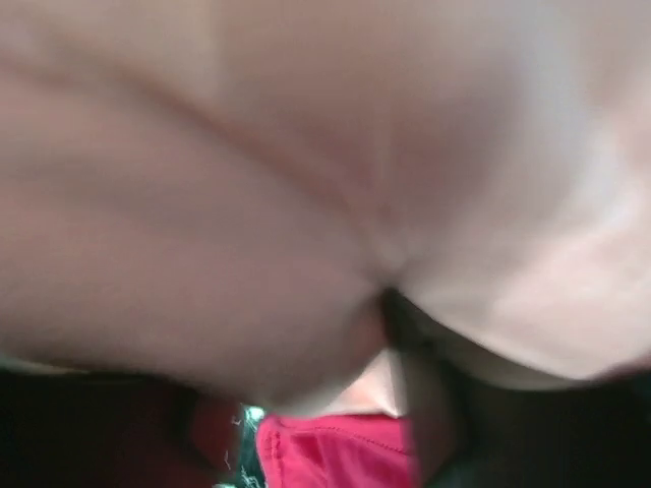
Prompt: Pixel <177, 460> and pixel <161, 386>: distance, in m?
Response: 0.017 m

Prompt: From the camera's point of view, how much farther is pixel <452, 399> than pixel <619, 439>, in m?
Response: 0.037 m

Prompt: depth check: pixel <323, 208> beyond pixel <161, 386>? Return a boolean.
Response: true

